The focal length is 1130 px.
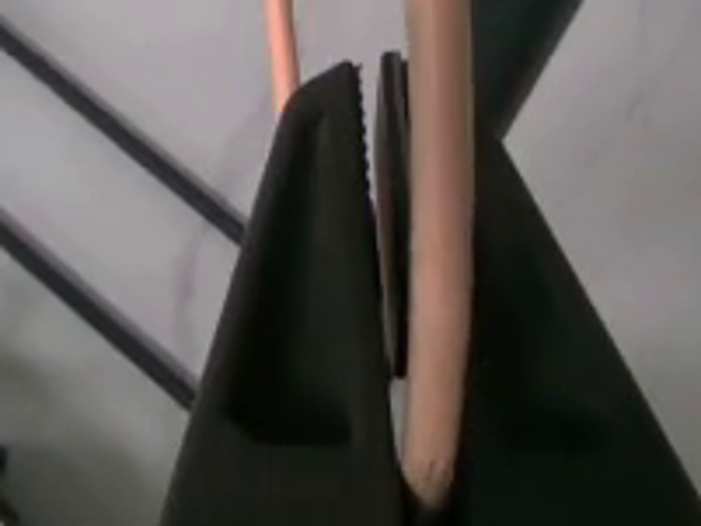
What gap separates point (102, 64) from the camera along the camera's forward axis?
110.4 centimetres

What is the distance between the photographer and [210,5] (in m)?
1.118

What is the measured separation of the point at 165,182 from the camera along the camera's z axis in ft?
3.526

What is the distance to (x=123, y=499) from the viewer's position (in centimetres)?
103.6

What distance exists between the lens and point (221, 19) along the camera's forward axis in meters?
1.116

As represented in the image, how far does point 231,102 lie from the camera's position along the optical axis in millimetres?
1102

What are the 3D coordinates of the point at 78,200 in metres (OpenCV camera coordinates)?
(-0.265, -0.061, 1.078)

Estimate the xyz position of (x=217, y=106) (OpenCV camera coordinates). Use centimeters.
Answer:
(-13.3, -15.6, 110.2)

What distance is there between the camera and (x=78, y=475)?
3.403ft

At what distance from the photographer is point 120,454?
104.1 centimetres

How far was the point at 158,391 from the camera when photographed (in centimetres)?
105.0
